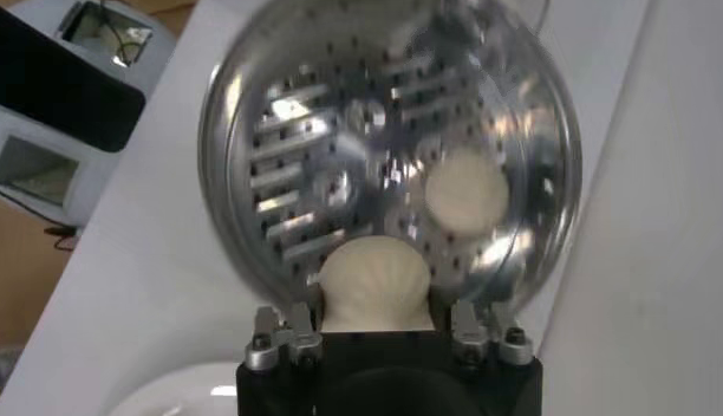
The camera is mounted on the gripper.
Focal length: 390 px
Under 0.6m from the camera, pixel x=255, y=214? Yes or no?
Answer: Yes.
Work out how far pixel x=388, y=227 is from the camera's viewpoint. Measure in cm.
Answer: I'd say 36.0cm.
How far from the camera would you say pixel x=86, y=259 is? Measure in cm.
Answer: Around 45.8cm.
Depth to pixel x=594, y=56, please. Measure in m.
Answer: That's 0.578m.
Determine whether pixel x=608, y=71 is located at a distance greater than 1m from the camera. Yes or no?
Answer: No.
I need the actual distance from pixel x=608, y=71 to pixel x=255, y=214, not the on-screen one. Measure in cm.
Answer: Straight line: 56.2cm.
